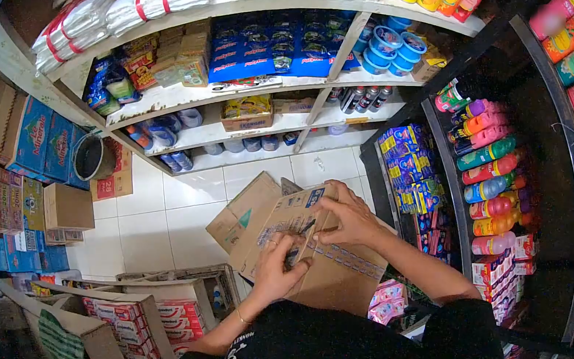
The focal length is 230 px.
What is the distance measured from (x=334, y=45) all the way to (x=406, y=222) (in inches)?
36.33

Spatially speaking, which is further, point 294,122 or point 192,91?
point 294,122

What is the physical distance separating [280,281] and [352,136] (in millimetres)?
1223

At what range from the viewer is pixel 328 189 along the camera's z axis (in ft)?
1.396

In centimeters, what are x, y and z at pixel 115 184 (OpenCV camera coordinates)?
(-120.8, 4.7, 125.2)

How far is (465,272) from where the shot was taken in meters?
0.592

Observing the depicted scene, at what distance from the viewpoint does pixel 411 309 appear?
1.042 m

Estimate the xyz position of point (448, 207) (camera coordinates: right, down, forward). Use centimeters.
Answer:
(85.7, 15.9, 98.0)

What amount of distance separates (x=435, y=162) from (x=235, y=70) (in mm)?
986

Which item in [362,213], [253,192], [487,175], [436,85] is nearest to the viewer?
[362,213]

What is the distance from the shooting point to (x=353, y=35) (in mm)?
455

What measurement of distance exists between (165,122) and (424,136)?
1233 millimetres

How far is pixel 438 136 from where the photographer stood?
690 mm

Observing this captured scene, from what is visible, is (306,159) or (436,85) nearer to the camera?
(436,85)

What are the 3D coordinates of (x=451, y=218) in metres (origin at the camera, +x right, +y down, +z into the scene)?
(0.867, 0.219, 0.956)

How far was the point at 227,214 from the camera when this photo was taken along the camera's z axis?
4.079 feet

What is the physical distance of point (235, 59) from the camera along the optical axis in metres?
0.612

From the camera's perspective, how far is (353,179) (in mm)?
1374

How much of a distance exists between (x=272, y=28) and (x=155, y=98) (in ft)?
1.432

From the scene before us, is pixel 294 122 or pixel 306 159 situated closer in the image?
pixel 294 122

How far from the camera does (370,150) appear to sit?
1.329m

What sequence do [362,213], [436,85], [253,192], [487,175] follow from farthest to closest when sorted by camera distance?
[253,192] > [436,85] > [487,175] > [362,213]

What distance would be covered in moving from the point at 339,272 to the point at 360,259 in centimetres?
5.9
